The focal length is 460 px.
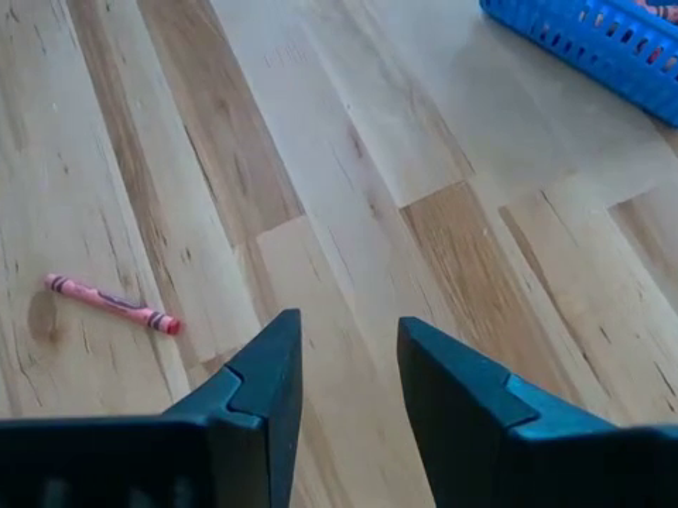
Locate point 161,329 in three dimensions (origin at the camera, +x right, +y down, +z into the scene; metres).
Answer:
(-0.088, 0.038, 0.224)

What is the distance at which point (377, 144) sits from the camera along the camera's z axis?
0.249m

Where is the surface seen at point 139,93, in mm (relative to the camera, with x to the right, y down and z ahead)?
(-122, -97, 272)

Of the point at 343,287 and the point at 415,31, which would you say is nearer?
the point at 343,287

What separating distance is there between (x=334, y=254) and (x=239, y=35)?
151 mm

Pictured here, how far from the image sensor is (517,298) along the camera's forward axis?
222mm

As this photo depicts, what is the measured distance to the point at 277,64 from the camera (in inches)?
10.58

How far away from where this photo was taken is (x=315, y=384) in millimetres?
220

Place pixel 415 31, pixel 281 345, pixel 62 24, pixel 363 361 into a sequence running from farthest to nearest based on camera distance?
pixel 62 24
pixel 415 31
pixel 363 361
pixel 281 345

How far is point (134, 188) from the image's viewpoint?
25.5 centimetres

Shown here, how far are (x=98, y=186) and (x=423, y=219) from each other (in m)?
0.184

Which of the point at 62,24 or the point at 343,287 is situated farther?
the point at 62,24

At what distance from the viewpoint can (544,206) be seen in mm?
233

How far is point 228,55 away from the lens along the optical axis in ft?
0.896

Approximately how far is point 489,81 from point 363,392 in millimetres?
179

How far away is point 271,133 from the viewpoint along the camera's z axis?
257 millimetres

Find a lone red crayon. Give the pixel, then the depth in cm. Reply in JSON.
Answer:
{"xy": [115, 305], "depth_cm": 23.2}

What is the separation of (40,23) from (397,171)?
0.260 metres
